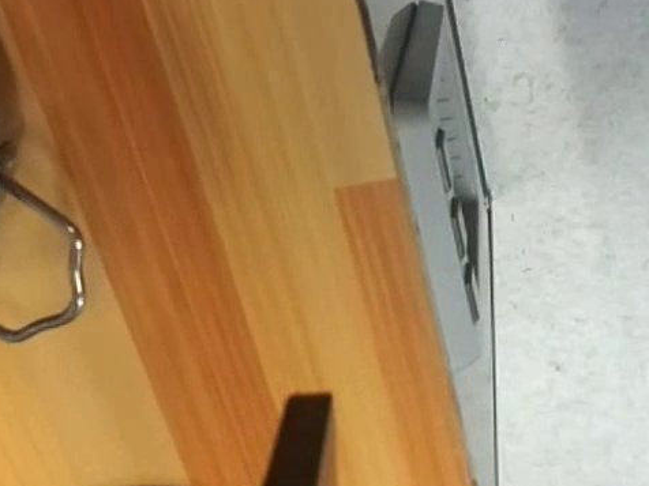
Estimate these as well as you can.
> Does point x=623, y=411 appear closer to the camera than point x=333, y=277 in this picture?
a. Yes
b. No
b. No
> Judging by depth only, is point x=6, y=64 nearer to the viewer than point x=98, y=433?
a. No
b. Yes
b. Yes
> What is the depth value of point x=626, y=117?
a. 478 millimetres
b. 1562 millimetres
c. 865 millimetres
c. 865 millimetres
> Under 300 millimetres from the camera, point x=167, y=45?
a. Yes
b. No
a. Yes
